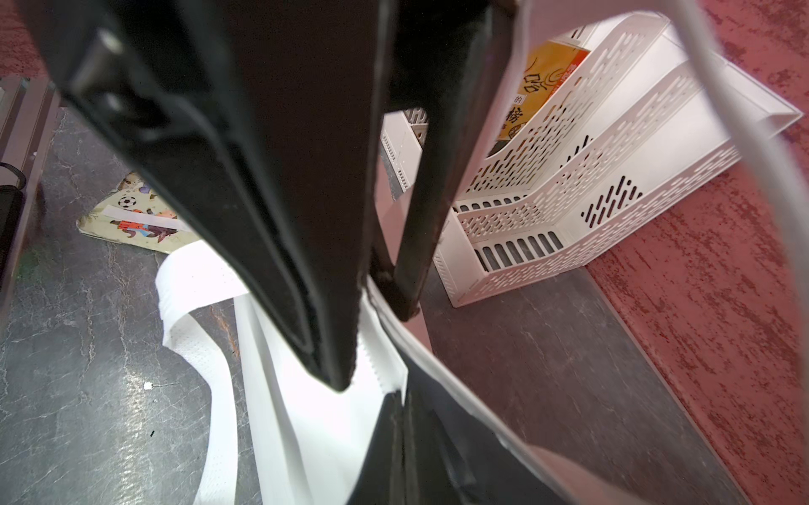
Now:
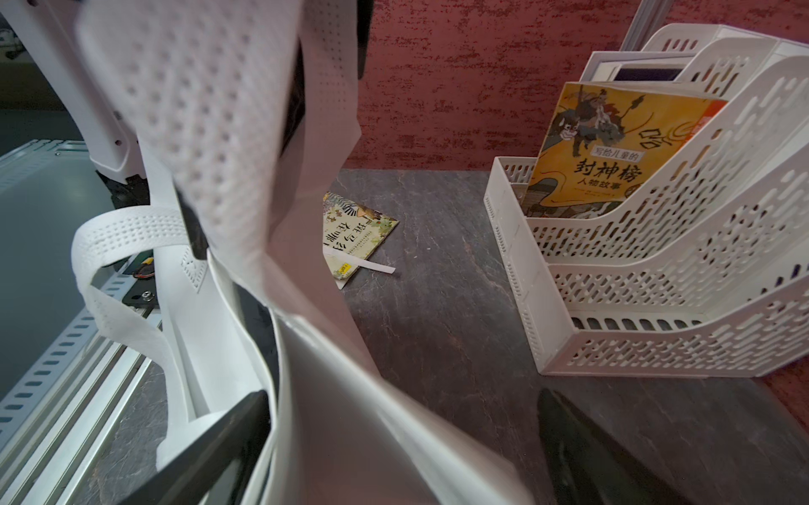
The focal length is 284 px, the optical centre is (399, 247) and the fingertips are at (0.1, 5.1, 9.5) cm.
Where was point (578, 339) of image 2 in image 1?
[486, 279]
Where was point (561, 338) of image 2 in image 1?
[473, 280]
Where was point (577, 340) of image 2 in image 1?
[486, 280]
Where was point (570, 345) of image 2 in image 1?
[480, 284]
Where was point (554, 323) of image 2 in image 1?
[466, 267]
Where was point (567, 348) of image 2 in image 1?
[477, 287]
